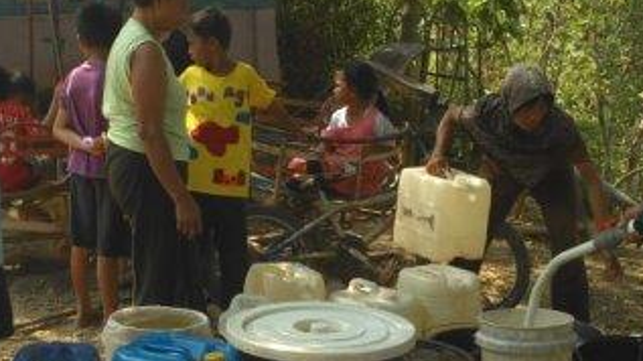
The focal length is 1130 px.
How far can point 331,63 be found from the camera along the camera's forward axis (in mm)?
12183

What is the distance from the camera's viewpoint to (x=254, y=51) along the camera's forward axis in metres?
11.4

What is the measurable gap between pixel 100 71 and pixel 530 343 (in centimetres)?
253

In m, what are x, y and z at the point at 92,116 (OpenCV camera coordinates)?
(-1.14, -0.32, 5.56)

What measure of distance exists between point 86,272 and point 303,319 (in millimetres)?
2239

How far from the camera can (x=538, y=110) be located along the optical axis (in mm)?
5355

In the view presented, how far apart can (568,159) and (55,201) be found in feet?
10.2

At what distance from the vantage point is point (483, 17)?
394 inches

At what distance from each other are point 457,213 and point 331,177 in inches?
48.1

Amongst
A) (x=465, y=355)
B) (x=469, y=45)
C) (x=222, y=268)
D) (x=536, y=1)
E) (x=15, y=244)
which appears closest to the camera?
(x=465, y=355)

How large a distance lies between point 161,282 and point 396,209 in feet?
5.80

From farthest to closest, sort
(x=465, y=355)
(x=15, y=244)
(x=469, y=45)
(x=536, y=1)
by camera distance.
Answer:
(x=536, y=1) > (x=469, y=45) > (x=15, y=244) > (x=465, y=355)

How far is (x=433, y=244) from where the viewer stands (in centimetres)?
555

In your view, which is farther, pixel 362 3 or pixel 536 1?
pixel 536 1

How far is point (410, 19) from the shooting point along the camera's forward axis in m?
9.51

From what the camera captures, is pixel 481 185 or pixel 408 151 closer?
pixel 481 185

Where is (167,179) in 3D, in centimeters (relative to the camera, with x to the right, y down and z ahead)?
(-58, 0, 425)

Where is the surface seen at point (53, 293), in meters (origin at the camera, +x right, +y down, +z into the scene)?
(-1.53, 0.64, 6.46)

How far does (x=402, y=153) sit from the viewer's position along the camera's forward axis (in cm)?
708

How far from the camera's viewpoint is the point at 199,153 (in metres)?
5.14

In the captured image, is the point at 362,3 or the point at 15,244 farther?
the point at 362,3

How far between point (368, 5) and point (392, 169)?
19.4 feet

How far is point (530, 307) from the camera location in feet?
14.0
